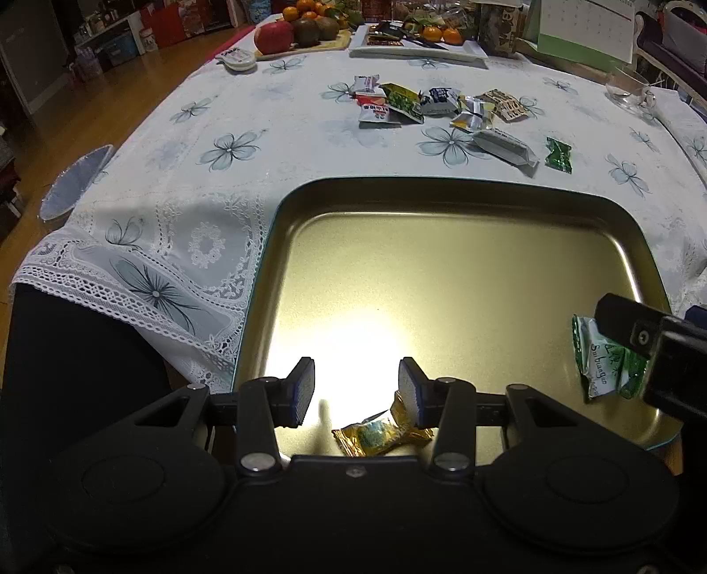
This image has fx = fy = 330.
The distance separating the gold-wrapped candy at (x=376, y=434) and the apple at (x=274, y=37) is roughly 643 mm.
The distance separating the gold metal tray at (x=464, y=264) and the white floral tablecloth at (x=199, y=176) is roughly 287 mm.
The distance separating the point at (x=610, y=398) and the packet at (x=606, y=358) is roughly 37 mm.
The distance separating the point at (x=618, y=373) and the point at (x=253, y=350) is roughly 240 mm.
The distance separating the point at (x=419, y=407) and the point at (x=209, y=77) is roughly 666 mm.
